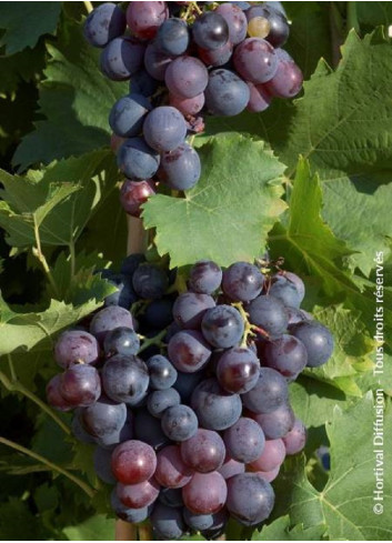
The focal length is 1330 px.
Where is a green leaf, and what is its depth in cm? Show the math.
Position in the image: (71, 103)
Edge pixels: (50, 161), (79, 23)
Size in the image = √((79 − 50)² + (161 − 23)²) = 141 px
Actual size ≈ 7.8 cm
Depth = focal length × actual size / size in the image = 1330 × 7.8 / 141 = 73.6 cm
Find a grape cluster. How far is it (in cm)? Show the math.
Position in the image: (190, 390)
Edge pixels: (157, 534), (234, 263)
Size in the image = √((234 − 157)² + (534 − 263)²) = 282 px
Actual size ≈ 12.3 cm
Depth = focal length × actual size / size in the image = 1330 × 12.3 / 282 = 58.0 cm
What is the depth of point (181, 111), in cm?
59.4
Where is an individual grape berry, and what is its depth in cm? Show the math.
Position in the image: (250, 499)
Edge pixels: (241, 473), (259, 523)
Size in the image = √((259 − 241)² + (523 − 473)²) = 53 px
Actual size ≈ 2.3 cm
Depth = focal length × actual size / size in the image = 1330 × 2.3 / 53 = 57.7 cm
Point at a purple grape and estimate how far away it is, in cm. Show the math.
Position in the image: (215, 405)
Edge pixels: (197, 386), (233, 423)
Size in the image = √((233 − 197)² + (423 − 386)²) = 52 px
Actual size ≈ 2.2 cm
Depth = focal length × actual size / size in the image = 1330 × 2.2 / 52 = 56.3 cm
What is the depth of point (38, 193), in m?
0.62
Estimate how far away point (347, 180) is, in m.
0.69
